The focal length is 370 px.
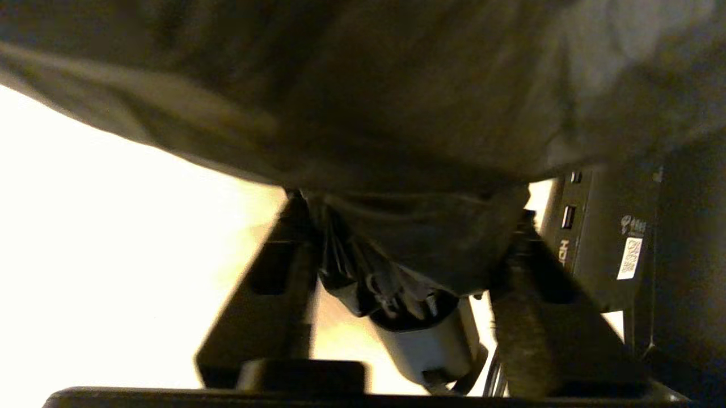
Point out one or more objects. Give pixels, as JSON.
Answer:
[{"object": "umbrella", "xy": [397, 266]}]

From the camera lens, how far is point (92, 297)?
183 millimetres

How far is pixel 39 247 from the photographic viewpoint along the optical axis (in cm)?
17.1

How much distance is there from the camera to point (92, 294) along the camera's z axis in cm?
18.3

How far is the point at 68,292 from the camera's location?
0.179 metres
